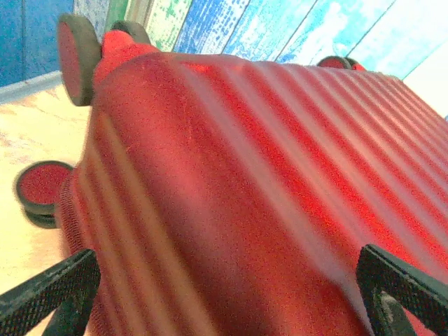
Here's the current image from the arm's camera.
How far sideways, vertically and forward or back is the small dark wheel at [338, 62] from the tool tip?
154 mm to the right, then 33 mm up, then 331 mm forward

